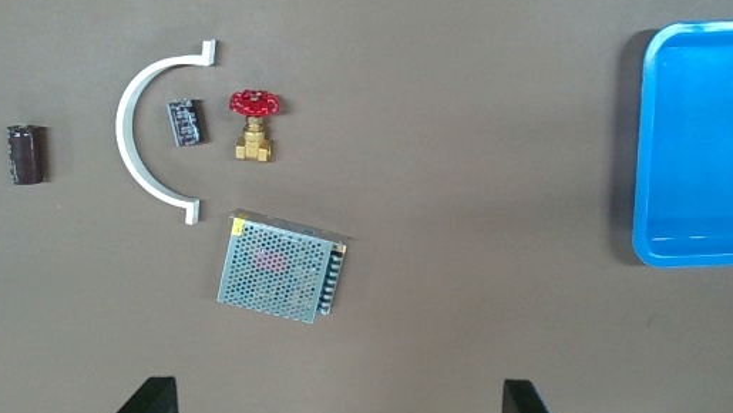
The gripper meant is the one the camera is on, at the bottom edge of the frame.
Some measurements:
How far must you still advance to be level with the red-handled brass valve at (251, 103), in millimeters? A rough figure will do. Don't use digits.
four hundred twelve millimetres

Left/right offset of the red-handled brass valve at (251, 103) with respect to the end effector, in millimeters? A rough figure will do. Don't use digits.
one hundred seventeen millimetres left

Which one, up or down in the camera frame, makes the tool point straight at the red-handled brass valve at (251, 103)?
up

